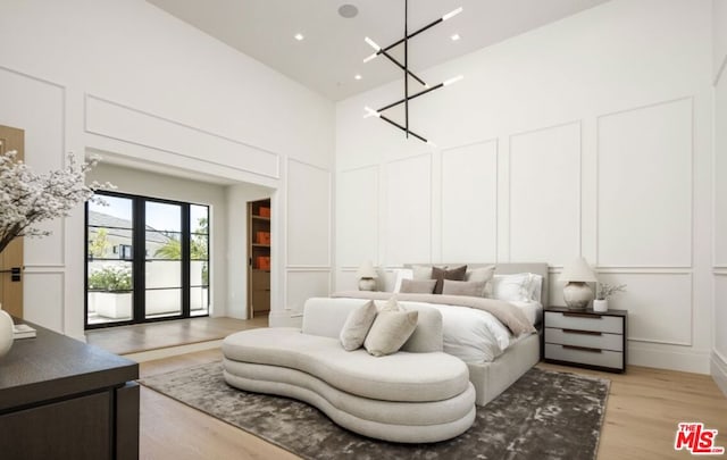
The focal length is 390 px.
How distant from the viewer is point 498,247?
491 centimetres

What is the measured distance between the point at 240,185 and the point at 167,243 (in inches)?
62.9

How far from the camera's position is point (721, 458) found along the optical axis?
2.12 metres

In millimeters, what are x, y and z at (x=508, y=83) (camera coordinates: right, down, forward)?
(1819, -1840, 4953)

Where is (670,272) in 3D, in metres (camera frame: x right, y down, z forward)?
(2.97, 0.41, 3.81)

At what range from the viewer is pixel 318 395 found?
2.65 m

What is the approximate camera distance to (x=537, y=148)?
467 centimetres

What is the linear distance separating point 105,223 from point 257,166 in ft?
8.85

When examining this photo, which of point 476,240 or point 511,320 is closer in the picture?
point 511,320

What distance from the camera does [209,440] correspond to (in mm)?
2322

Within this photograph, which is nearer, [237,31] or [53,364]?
[53,364]

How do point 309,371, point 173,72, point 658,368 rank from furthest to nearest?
point 173,72, point 658,368, point 309,371

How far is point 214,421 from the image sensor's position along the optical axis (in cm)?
258

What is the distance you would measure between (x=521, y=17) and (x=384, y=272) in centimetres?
373

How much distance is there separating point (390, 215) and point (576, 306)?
2.87 meters

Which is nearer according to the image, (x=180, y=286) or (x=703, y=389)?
(x=703, y=389)

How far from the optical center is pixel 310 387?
8.98 feet

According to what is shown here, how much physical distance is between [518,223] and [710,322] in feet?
6.46

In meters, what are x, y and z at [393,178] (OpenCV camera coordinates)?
(0.46, -0.78, 6.02)

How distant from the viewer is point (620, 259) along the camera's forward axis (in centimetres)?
408

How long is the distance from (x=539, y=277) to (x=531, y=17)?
9.80 ft

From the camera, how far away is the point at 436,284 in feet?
14.9

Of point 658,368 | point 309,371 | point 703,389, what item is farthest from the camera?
point 658,368
